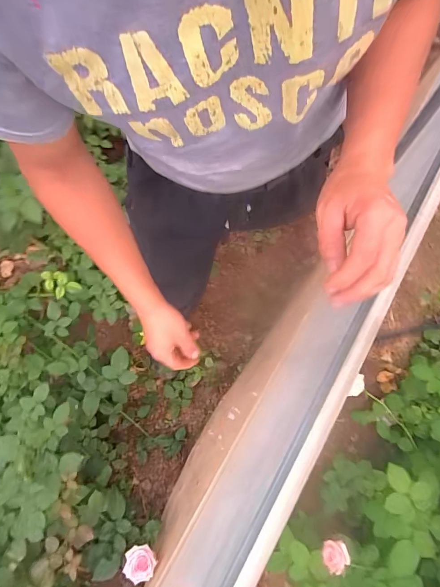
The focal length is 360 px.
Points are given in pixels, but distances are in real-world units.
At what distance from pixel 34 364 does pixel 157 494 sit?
526mm

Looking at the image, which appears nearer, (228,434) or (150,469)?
(228,434)

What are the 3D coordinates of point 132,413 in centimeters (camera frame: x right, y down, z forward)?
(-28.0, 38.5, 116.4)

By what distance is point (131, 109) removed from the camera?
279 mm

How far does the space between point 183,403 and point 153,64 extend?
101.4 cm

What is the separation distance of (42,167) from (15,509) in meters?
0.788

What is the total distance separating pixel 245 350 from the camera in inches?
46.59

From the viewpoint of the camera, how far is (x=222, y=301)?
1243mm

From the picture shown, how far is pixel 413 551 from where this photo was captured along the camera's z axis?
66.5 centimetres

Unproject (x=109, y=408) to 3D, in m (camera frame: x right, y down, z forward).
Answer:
(-0.313, 0.325, 1.032)

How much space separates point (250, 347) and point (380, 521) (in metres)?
0.578

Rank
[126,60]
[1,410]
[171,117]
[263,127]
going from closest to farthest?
1. [126,60]
2. [171,117]
3. [263,127]
4. [1,410]

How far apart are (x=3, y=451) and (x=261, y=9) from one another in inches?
33.89

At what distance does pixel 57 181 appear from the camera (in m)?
0.402

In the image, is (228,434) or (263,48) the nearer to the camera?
(263,48)

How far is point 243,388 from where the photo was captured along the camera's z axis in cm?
100.6

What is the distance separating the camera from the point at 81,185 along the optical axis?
41.5cm

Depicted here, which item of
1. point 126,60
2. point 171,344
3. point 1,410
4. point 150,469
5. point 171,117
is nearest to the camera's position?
point 126,60

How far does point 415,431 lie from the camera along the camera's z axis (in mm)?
939

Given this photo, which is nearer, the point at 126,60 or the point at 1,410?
the point at 126,60

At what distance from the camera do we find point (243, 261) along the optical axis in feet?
4.194

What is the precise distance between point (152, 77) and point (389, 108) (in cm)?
22.0

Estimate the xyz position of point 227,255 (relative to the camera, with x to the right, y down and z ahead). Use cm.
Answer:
(2.9, -13.6, 128.4)
